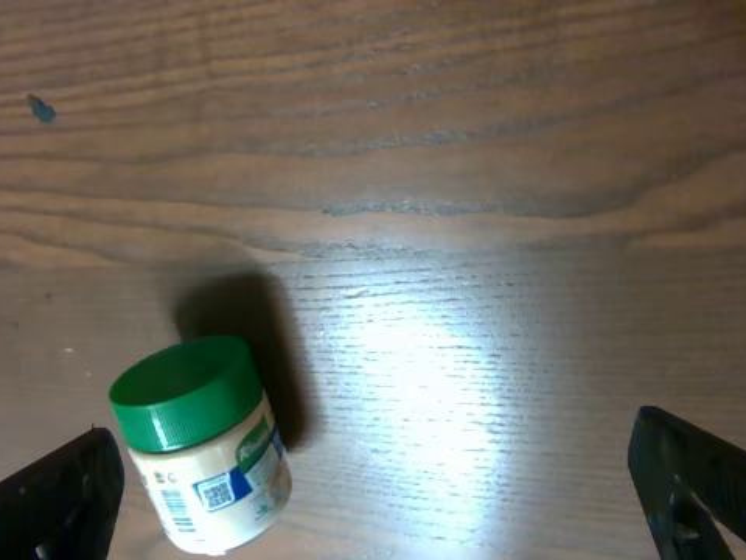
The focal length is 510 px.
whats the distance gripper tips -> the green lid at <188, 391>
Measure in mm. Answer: 137
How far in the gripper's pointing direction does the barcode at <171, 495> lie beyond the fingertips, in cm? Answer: 8.6
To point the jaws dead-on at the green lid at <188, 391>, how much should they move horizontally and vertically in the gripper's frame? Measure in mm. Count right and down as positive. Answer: (-73, 59)
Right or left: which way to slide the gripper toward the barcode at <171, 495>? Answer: left
